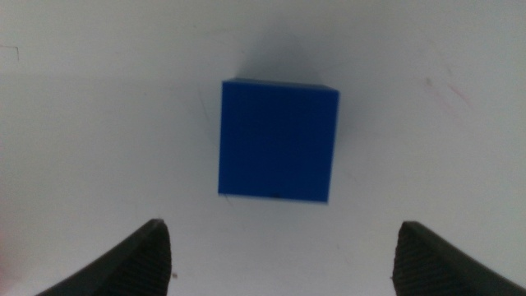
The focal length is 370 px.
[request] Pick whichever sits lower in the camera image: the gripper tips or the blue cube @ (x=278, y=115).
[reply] The gripper tips.
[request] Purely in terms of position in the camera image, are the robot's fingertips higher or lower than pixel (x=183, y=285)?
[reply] Higher.
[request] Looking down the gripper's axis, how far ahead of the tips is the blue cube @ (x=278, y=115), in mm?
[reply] 51 mm.
